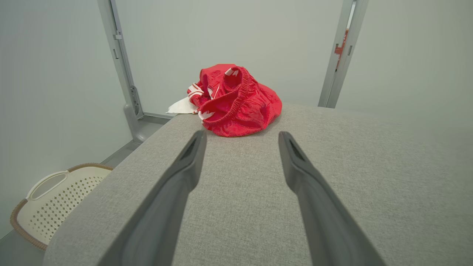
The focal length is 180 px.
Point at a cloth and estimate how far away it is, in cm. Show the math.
Position in the image: (237, 105)
Opposite edges: (209, 129), (252, 76)
Span in pixels = √((252 - 209)² + (129 - 76)²) = 68 px
Real span ≈ 13.5 cm
Depth = focal length · real span / span in pixels = 180 · 13.5 / 68 = 35.7 cm
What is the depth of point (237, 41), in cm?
75.2
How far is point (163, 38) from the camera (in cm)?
82.7
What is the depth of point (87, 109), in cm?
59.3
